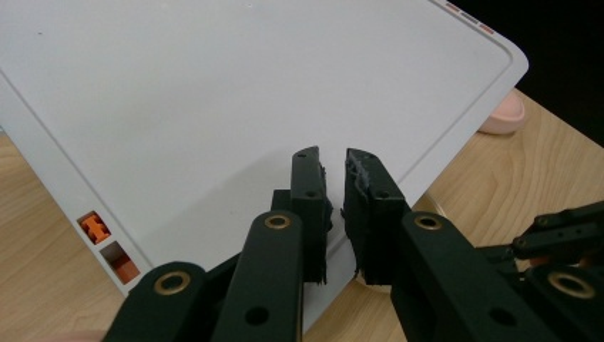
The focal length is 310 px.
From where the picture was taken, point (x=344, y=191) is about 102 mm away.
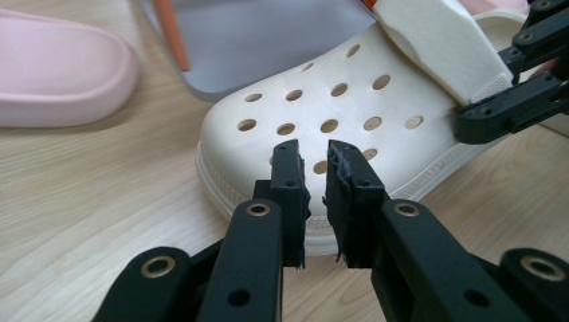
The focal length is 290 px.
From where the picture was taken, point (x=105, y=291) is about 167 mm away.
